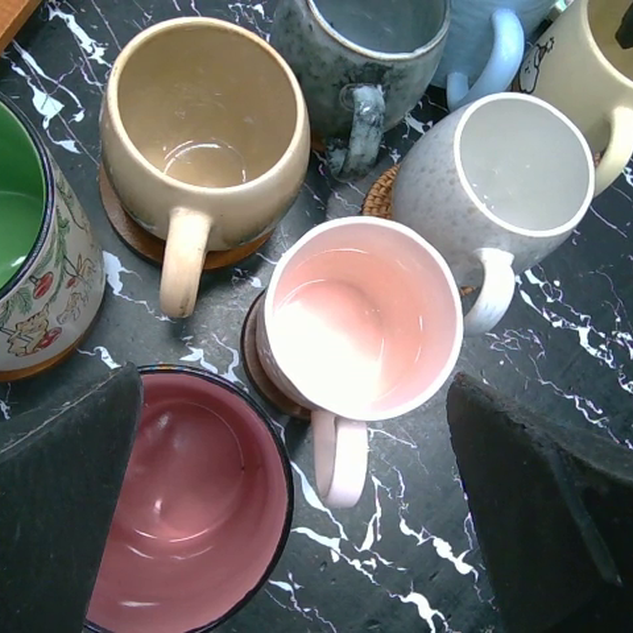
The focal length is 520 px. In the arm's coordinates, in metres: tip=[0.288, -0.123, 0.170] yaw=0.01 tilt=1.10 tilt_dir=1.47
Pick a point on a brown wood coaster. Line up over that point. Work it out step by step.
Brown wood coaster: pixel (379, 198)
Spot straight below the gripper: (240, 409)
Gap right in the image ≈ 0.085 m
Gap up in the image ≈ 0.135 m
Image right, in the arm's axes = (cos(yaw), sin(yaw)) = (cos(0.01), sin(0.01)) = (1.000, 0.010)
Image up, in the arm's axes = (-sin(yaw), cos(yaw)) = (-0.010, 1.000)
Move = gap right * image right + gap up * image up = 0.085 * (1.000, 0.010) + 0.135 * (-0.010, 1.000) = (0.084, 0.136) m
New position = tip + move = (0.288, -0.123) + (0.084, 0.136) = (0.372, 0.013) m
Distance to move = sqrt(0.084^2 + 0.136^2) = 0.160 m
Lined up before moving (within 0.02 m)? 0.160 >= 0.02, so no
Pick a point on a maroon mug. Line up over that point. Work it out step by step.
Maroon mug: pixel (203, 514)
Spot straight below the gripper: (240, 409)
Gap right in the image ≈ -0.019 m
Gap up in the image ≈ -0.056 m
Image right, in the arm's axes = (cos(yaw), sin(yaw)) = (cos(0.01), sin(0.01)) = (1.000, 0.010)
Image up, in the arm's axes = (-sin(yaw), cos(yaw)) = (-0.010, 1.000)
Move = gap right * image right + gap up * image up = -0.019 * (1.000, 0.010) + (-0.056) * (-0.010, 1.000) = (-0.018, -0.056) m
New position = tip + move = (0.288, -0.123) + (-0.018, -0.056) = (0.270, -0.179) m
Distance to move = sqrt((-0.018)^2 + (-0.056)^2) = 0.059 m
Lined up before moving (within 0.02 m)? 0.059 >= 0.02, so no
